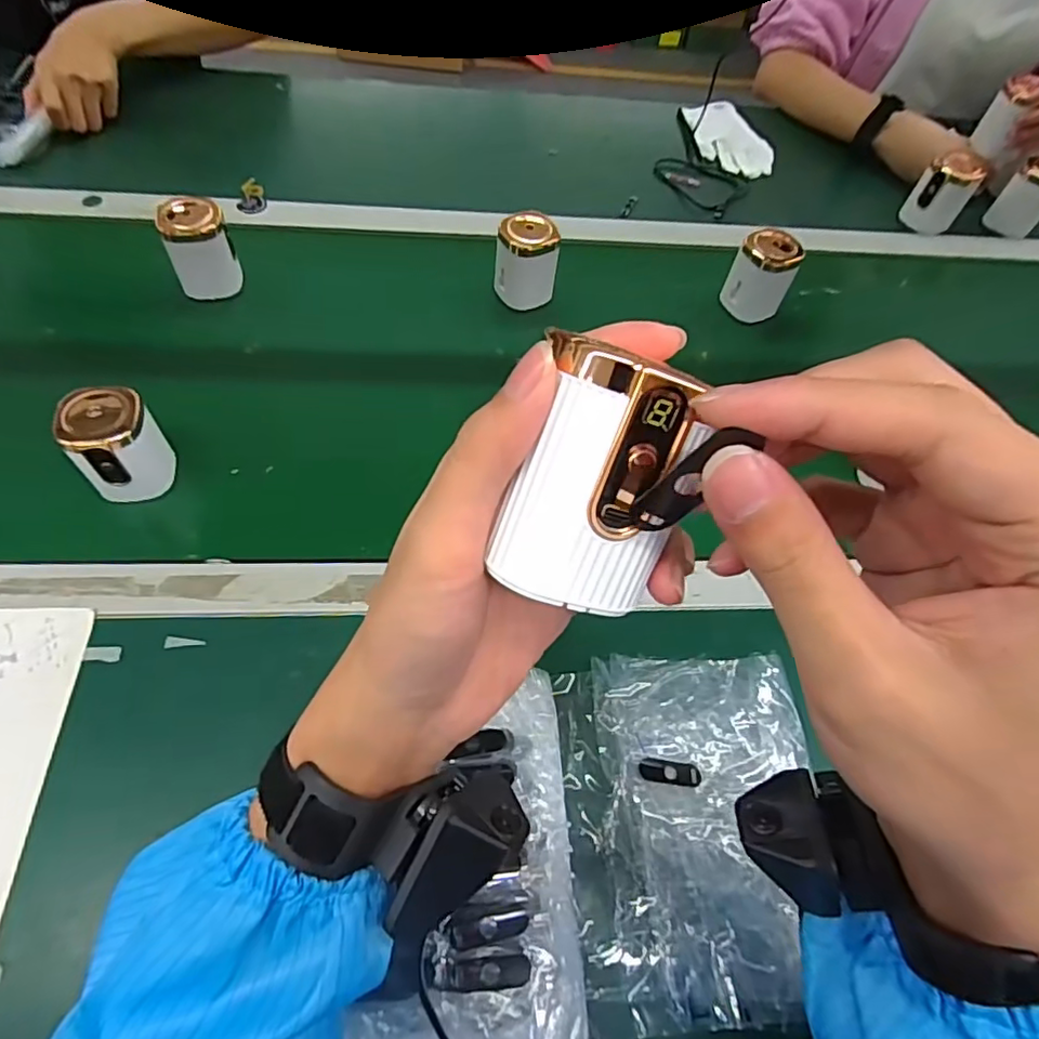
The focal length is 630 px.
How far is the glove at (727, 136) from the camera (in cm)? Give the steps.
Endpoints: (685, 107), (753, 180)
Real size ≈ 13.5 cm
Size in pixels = √((753 - 685)² + (180 - 107)²) = 100 px
Distance from the camera = focal length · real size / size in pixels = 630 · 13.5 / 100 = 85.0 cm
